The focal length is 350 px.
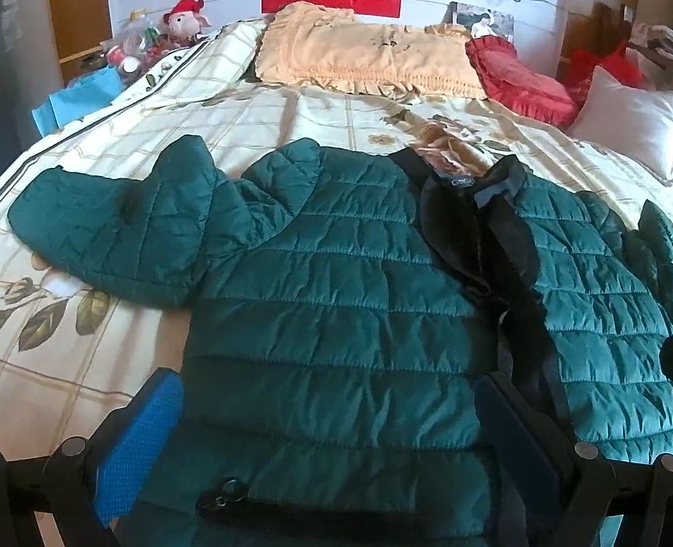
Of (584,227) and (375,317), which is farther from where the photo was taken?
(584,227)

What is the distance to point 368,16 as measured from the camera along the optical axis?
100.8 cm

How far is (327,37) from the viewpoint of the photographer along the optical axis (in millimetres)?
863

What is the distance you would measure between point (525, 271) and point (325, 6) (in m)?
1.19

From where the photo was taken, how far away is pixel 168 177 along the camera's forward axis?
281mm

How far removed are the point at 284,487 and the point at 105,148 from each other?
2.009 ft

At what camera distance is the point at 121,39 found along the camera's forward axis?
815 millimetres

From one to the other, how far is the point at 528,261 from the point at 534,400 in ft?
0.46

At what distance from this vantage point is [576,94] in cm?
90.5

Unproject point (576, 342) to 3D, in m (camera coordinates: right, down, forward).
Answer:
(0.184, 0.052, 0.221)

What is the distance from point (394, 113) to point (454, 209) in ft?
1.15

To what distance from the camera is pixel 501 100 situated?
0.85 metres

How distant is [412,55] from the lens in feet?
2.82

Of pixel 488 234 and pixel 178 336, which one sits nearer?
pixel 178 336

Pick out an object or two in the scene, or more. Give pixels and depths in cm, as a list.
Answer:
- dark green quilted jacket (333, 294): 24.5 cm
- red cushion (516, 73): 85.2 cm
- bed (62, 317): 25.3 cm
- yellow frilled pillow (367, 53): 85.7 cm

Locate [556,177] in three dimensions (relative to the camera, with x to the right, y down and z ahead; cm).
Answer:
(35.4, -15.5, 47.4)

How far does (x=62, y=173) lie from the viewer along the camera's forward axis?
38.4 centimetres

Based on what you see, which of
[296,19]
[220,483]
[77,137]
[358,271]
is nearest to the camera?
[220,483]
